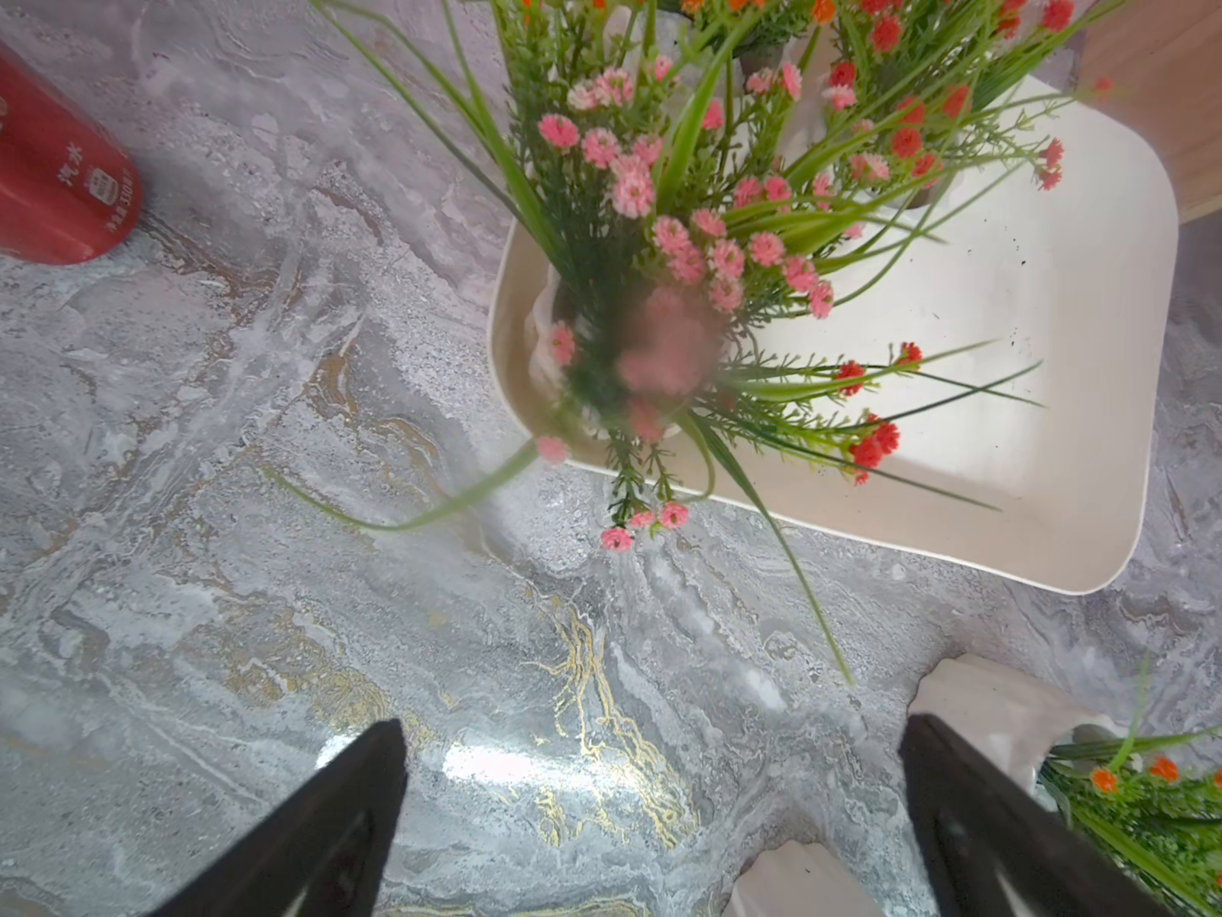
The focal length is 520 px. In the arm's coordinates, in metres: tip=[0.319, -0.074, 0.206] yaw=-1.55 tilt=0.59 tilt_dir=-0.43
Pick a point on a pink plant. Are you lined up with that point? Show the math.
Pink plant: at (676, 238)
Spot straight below the gripper: (559, 569)
Offset right in the image ~ 0.013 m
Offset up in the image ~ 0.103 m
Image right, in the arm's axes = (cos(yaw), sin(yaw)) = (cos(-1.55), sin(-1.55)) = (0.021, -1.000)
Image up, in the arm's axes = (-sin(yaw), cos(yaw)) = (1.000, 0.021)
Move = offset right * image right + offset up * image up = 0.013 * (0.021, -1.000) + 0.103 * (1.000, 0.021) = (0.103, -0.011) m
Goal = tip + move = (0.319, -0.074) + (0.103, -0.011) = (0.422, -0.085) m
Length of the move = sqrt(0.103**2 + (-0.011)**2) = 0.104 m
Lined up (within 0.02 m)? 0.104 >= 0.02, so no
